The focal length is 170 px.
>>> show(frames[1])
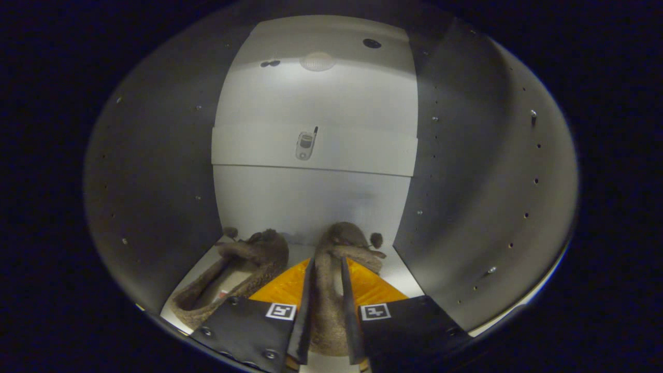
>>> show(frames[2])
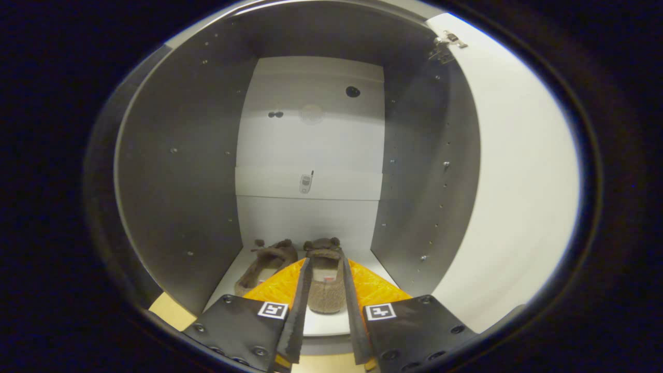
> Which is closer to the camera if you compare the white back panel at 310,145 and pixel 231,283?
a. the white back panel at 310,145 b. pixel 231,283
b
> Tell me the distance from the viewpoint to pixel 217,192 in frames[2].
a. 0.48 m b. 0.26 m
b
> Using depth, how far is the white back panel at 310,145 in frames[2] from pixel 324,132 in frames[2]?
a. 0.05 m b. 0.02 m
a
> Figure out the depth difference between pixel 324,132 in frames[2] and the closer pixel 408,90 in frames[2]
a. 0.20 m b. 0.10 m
b
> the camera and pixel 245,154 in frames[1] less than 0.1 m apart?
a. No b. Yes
a
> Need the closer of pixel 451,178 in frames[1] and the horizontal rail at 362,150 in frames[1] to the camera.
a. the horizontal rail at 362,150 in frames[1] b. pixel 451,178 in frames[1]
b
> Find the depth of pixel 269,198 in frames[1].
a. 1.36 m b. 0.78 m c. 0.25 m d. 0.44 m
c
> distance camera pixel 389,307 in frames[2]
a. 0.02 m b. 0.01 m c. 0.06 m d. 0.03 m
c
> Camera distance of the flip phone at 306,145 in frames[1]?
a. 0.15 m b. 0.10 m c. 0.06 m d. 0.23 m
d
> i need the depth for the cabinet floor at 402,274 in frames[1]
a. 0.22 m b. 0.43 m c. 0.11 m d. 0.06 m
a
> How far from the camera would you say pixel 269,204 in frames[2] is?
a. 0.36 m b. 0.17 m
a
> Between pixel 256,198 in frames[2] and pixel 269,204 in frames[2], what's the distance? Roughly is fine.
0.04 m
